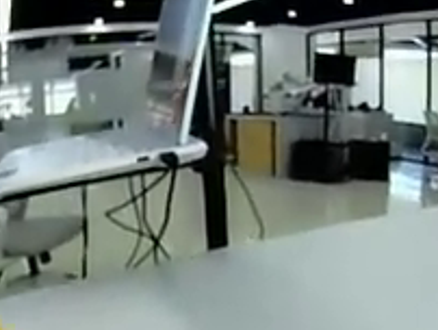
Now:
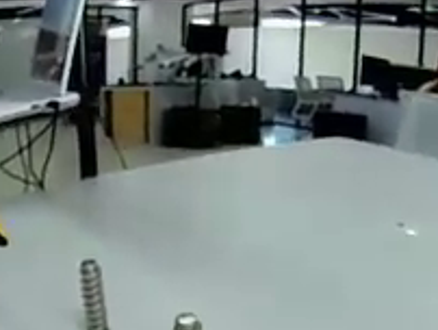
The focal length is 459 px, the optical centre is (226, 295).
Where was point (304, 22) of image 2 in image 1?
[430, 54]
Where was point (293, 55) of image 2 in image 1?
[421, 88]
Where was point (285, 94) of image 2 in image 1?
[413, 128]
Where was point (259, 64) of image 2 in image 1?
[386, 96]
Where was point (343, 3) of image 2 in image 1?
out of view
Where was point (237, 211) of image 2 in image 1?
out of view
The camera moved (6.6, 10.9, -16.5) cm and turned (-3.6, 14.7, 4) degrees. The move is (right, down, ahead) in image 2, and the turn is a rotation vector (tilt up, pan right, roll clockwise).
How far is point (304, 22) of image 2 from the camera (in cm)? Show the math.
In image 1: (430, 54)
Lens distortion: too large to triangulate
Depth by eye ≈ 491.9 cm
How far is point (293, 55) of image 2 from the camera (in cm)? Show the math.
In image 1: (421, 88)
Lens distortion: too large to triangulate
Depth by eye ≈ 512.3 cm
